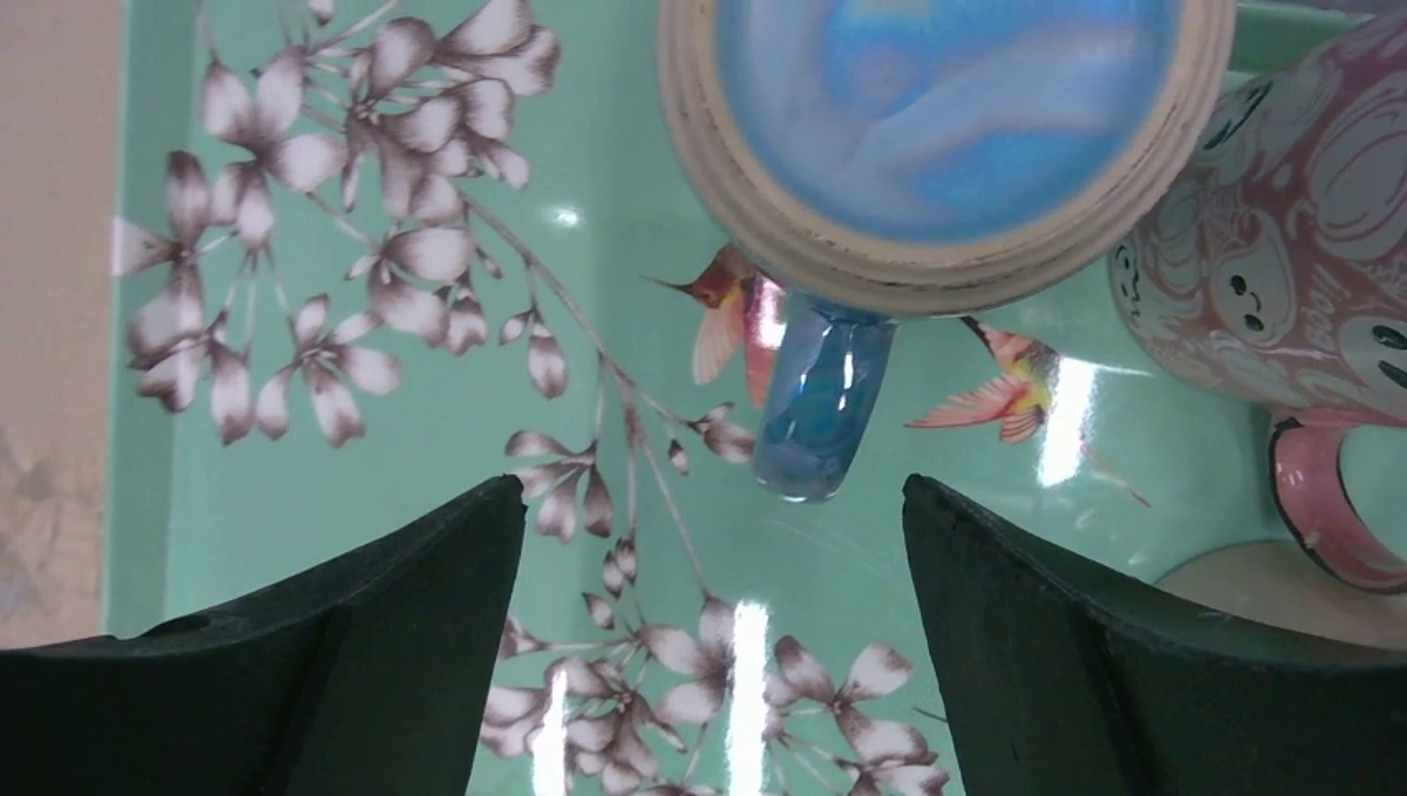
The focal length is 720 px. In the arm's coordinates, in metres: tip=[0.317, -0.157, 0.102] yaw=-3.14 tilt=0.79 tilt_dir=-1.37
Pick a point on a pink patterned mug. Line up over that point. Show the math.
Pink patterned mug: pixel (1278, 282)
Spot straight below the gripper: (759, 479)
Error right in the picture ≈ 0.108 m
Error up in the picture ≈ 0.051 m
Picture right, in the arm's axes = (cos(yaw), sin(yaw)) = (cos(-3.14), sin(-3.14)) = (-1.000, -0.002)
Picture up, in the arm's axes = (-sin(yaw), cos(yaw)) = (0.002, -1.000)
Move = error right × picture right + error up × picture up = 0.108 × (-1.000, -0.002) + 0.051 × (0.002, -1.000) = (-0.108, -0.051) m
Target = tip + move = (0.317, -0.157) + (-0.108, -0.051) = (0.209, -0.208) m
Length of the move = √((-0.108)² + (-0.051)²) = 0.119 m
Lined up before the move (within 0.02 m)? 0.119 ≥ 0.02, so no
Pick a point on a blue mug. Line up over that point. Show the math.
Blue mug: pixel (948, 125)
Spot straight below the gripper: (759, 479)
Error right in the picture ≈ 0.043 m
Error up in the picture ≈ 0.069 m
Picture right, in the arm's axes = (cos(yaw), sin(yaw)) = (cos(-3.14), sin(-3.14)) = (-1.000, -0.002)
Picture up, in the arm's axes = (-sin(yaw), cos(yaw)) = (0.002, -1.000)
Move = error right × picture right + error up × picture up = 0.043 × (-1.000, -0.002) + 0.069 × (0.002, -1.000) = (-0.043, -0.069) m
Target = tip + move = (0.317, -0.157) + (-0.043, -0.069) = (0.274, -0.226) m
Length of the move = √((-0.043)² + (-0.069)²) = 0.081 m
Lined up before the move (within 0.02 m)? 0.081 ≥ 0.02, so no
